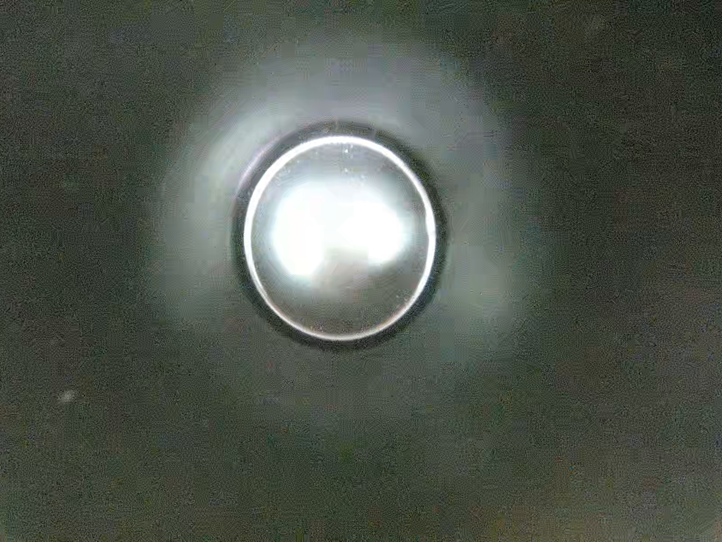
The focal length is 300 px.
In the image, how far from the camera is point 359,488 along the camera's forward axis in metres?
0.067

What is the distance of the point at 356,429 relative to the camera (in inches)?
4.69

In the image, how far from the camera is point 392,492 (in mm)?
101

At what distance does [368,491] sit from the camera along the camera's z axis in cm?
6.6
